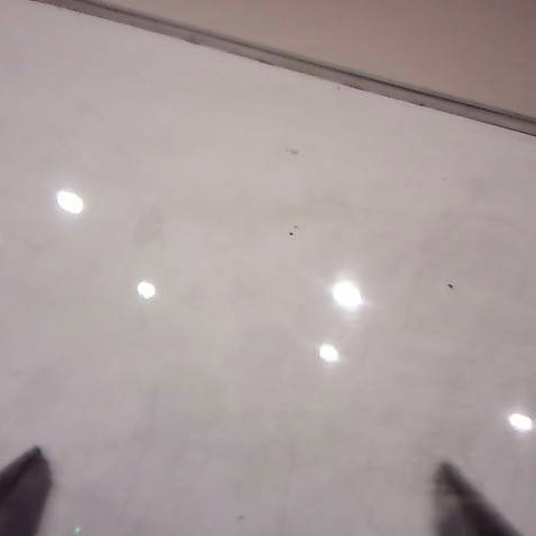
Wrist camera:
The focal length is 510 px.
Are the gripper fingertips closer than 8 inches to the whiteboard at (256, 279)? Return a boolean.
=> False
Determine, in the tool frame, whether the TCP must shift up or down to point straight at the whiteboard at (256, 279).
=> Down
